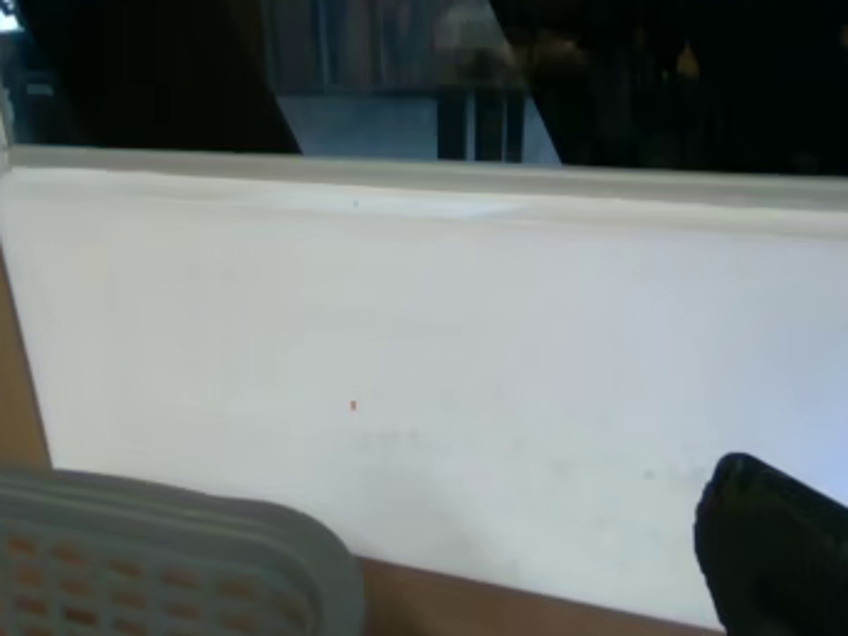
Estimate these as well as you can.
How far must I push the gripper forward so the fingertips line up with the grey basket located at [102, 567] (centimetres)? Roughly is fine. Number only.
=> 25
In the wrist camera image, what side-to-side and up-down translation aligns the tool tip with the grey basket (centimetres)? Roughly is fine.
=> left 12, down 31
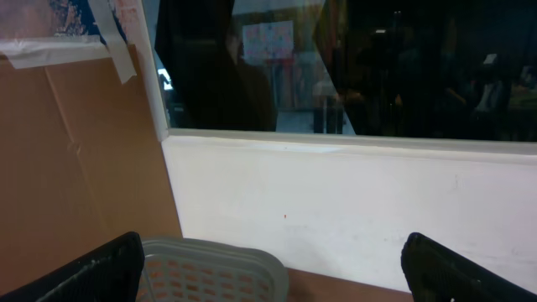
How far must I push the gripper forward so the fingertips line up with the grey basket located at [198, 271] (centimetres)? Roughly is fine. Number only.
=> 25
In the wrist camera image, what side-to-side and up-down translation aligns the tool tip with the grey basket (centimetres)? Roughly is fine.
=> left 12, down 31
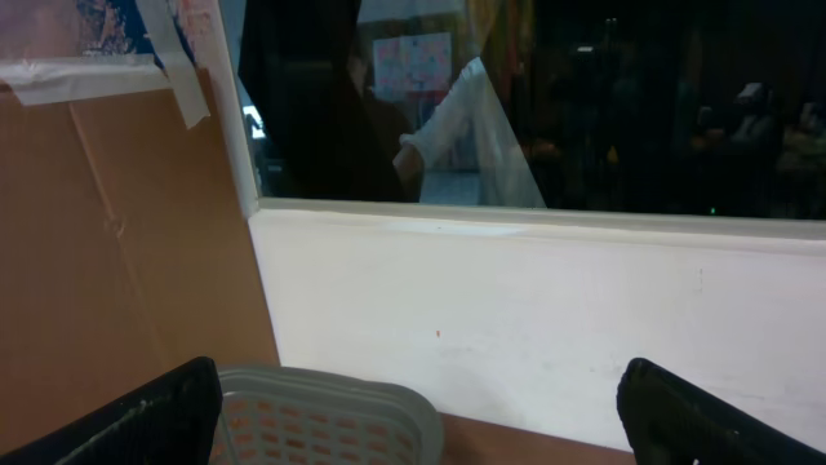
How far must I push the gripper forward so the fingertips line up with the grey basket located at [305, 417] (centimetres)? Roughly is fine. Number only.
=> 25
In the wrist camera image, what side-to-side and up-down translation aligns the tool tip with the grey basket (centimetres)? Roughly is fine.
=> left 12, down 31
